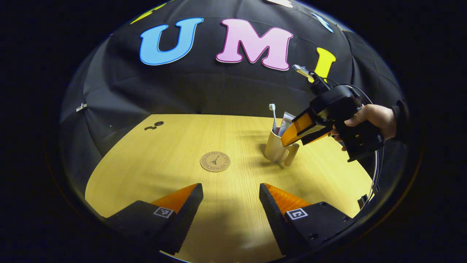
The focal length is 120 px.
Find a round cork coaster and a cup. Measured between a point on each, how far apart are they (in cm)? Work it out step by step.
Round cork coaster: at (214, 162), depth ≈ 33.2 cm
Cup: at (278, 152), depth ≈ 33.0 cm
Difference across the image ≈ 19.2 cm
Depth difference = 33.2 - 33.0 = 0.2 cm
Straight-line distance = sqrt(difference across the image^2 + depth difference^2) = sqrt(19.2^2 + 0.2^2) = 19.2 cm
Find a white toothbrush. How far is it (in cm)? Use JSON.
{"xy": [273, 106], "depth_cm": 33.2}
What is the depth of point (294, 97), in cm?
55.7
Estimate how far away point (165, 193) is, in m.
0.217
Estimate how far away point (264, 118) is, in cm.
64.5
